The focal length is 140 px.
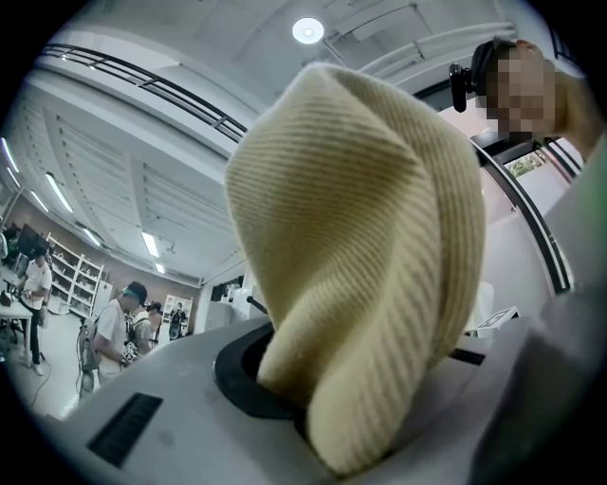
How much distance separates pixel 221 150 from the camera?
3.308 ft

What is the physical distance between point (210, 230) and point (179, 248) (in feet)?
4.444

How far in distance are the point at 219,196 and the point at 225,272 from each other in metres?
2.591

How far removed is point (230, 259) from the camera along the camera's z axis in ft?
9.556

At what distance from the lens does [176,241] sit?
2.290 meters

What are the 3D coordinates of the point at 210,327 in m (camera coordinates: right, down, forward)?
(-0.788, 0.711, 0.949)

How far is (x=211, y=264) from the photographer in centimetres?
335.9

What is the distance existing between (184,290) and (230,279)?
8.804 ft

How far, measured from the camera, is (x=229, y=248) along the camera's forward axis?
2608mm

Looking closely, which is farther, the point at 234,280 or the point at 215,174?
the point at 234,280

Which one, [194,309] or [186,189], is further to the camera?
[194,309]

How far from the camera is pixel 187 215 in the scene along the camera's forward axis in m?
1.727

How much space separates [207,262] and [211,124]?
3105mm

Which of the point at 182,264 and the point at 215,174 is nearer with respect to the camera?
the point at 215,174

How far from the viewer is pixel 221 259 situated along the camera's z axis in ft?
9.957

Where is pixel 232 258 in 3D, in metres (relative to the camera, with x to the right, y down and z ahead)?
(-1.546, 0.355, 2.844)

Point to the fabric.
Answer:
(360, 237)

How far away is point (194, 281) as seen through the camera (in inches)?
168.46
